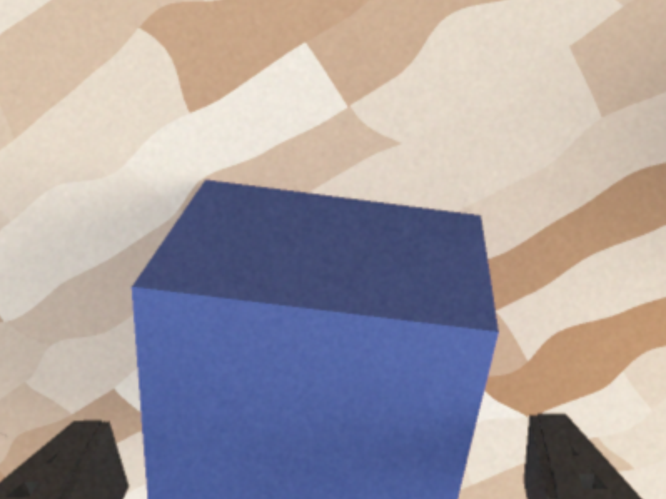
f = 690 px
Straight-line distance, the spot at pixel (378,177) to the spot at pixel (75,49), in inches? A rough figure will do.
2 inches
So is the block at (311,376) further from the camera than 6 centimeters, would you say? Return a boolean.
True
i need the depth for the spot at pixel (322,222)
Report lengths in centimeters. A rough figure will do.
13 centimeters
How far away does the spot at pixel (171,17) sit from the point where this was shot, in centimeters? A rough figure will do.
12 centimeters
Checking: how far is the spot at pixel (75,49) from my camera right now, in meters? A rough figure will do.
0.13 meters
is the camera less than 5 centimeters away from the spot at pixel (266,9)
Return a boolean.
False
